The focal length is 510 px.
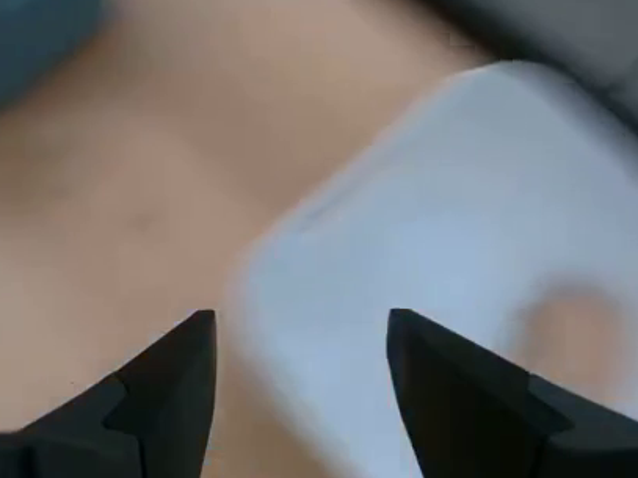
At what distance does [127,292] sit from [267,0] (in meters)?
0.168

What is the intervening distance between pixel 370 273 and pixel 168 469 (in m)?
0.159

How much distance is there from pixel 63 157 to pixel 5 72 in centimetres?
4.0

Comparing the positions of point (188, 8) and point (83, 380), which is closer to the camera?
point (83, 380)

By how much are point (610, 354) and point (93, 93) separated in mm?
248

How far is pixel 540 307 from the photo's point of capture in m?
0.224

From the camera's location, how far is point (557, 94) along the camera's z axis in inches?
10.76

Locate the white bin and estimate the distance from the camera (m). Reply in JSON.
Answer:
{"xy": [438, 193], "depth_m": 0.236}

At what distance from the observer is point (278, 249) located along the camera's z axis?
0.709 ft

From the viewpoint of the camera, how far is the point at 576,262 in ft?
0.774

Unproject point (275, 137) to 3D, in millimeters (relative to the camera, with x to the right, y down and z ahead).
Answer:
(-21, -47, 235)

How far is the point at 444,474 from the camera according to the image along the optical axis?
84 millimetres

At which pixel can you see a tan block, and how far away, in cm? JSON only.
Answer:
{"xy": [566, 331], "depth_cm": 22.1}

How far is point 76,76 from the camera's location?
0.223m

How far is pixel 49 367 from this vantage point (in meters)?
0.179

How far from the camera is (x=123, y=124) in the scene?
0.220m

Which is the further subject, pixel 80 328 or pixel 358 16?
pixel 358 16

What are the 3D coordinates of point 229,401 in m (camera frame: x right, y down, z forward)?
(-0.035, 0.062, 0.191)

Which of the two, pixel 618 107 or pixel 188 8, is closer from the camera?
pixel 188 8
